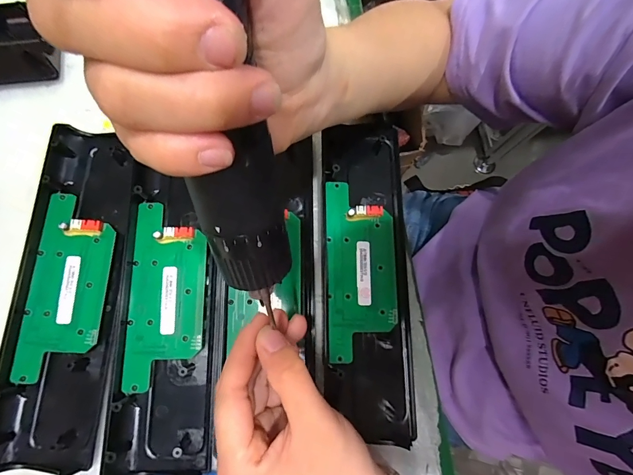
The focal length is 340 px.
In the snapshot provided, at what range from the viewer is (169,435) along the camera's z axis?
245 millimetres

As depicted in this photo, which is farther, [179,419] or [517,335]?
[517,335]

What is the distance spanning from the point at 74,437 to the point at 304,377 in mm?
189

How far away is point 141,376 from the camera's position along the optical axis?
0.25 meters

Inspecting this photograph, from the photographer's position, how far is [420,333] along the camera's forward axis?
27.3cm

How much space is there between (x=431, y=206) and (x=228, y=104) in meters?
0.43

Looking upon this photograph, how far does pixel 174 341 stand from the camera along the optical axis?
25.1cm

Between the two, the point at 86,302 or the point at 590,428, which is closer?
the point at 590,428

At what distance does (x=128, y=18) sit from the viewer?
78mm

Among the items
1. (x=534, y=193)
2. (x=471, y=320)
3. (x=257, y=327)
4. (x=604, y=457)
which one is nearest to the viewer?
(x=257, y=327)

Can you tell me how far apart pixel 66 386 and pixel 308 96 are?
26.5cm

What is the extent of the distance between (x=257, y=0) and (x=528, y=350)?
300 mm

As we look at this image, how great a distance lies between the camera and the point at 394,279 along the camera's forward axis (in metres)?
0.27

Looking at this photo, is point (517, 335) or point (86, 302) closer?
point (86, 302)

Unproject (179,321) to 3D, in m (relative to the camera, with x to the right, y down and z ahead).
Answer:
(-0.101, 0.062, 0.254)

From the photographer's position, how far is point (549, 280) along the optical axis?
0.813 feet

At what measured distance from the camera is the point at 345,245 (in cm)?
27.0

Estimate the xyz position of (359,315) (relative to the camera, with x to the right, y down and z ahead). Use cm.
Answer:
(3.3, 5.8, 25.8)

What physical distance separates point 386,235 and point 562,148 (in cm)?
13.9

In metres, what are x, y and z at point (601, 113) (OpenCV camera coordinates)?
(0.180, -0.078, 0.217)

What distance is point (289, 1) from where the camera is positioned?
0.11 metres

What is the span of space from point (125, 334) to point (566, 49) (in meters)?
0.35

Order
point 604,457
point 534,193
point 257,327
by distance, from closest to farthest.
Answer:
point 257,327, point 604,457, point 534,193
